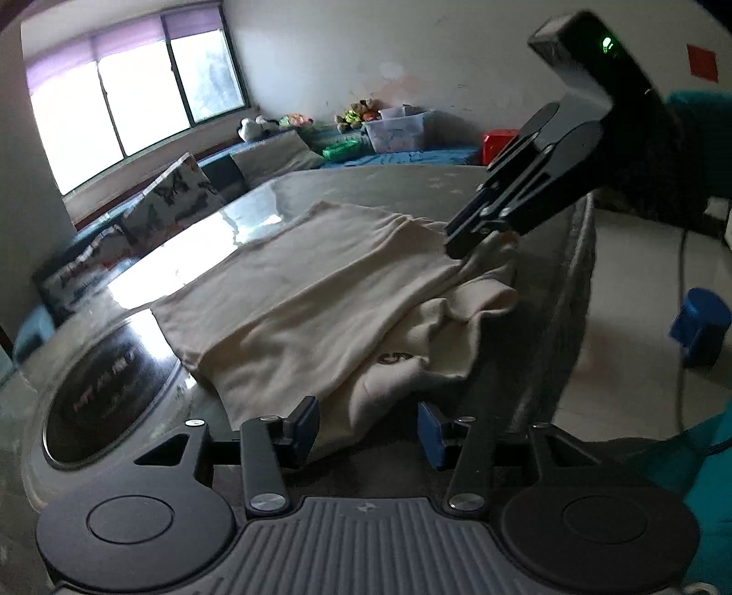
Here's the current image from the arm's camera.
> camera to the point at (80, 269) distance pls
1321 mm.
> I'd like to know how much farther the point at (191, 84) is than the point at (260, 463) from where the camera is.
2125 mm.
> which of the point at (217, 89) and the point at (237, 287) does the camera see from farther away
The point at (217, 89).
